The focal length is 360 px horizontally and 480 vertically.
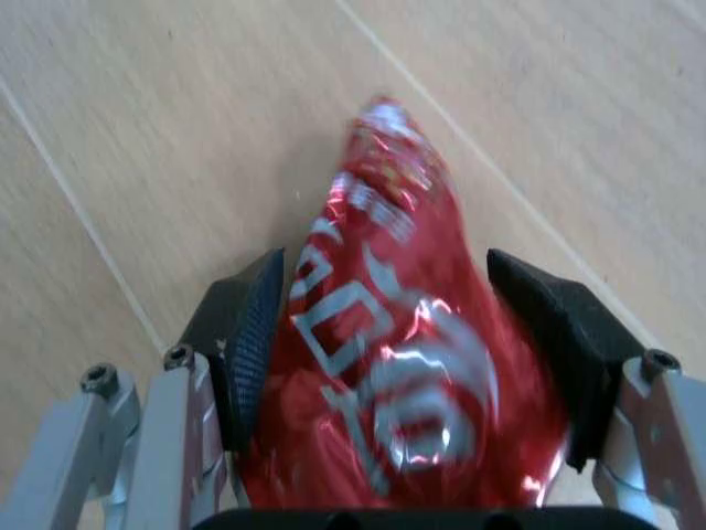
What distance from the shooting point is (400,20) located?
0.179 meters

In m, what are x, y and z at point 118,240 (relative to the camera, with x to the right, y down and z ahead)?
(-0.093, -0.008, 0.142)

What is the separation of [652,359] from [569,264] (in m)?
0.071

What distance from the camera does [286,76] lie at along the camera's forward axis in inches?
6.55

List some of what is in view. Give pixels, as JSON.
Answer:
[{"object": "red wrapper", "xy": [397, 364]}]

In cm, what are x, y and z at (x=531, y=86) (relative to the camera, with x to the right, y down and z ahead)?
(9.0, -6.7, 17.3)

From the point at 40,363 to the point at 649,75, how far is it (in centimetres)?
28.9

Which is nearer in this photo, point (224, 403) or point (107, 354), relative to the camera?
point (224, 403)

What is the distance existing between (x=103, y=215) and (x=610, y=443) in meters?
0.183

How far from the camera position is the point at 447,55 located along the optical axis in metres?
0.175

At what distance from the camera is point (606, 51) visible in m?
0.181

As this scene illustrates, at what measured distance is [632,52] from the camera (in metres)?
0.182

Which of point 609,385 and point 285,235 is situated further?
point 285,235

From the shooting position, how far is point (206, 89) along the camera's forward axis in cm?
16.2

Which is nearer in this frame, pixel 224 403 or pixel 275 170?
pixel 224 403

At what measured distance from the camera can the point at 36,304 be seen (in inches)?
5.27

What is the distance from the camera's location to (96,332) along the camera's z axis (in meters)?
0.132

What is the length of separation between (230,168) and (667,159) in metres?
0.204
